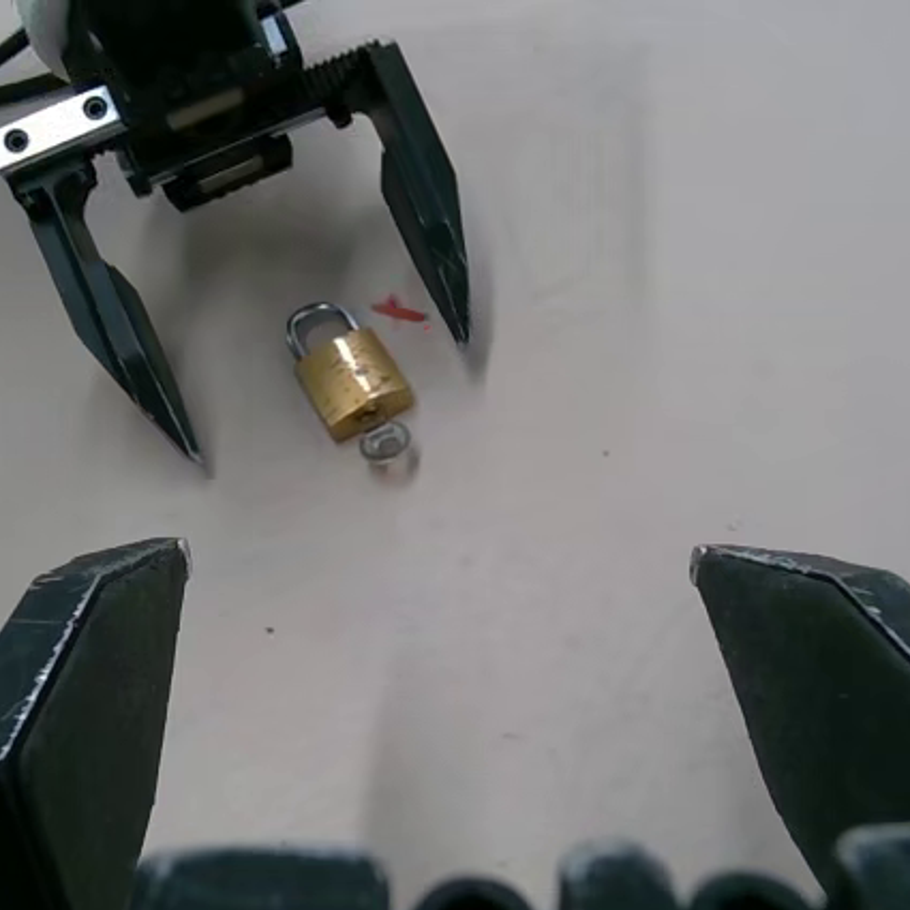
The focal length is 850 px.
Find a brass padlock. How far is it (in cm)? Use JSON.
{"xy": [354, 384], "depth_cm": 20.2}
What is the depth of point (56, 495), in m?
0.21
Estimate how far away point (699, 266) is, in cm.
21.6
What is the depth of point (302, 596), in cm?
18.8
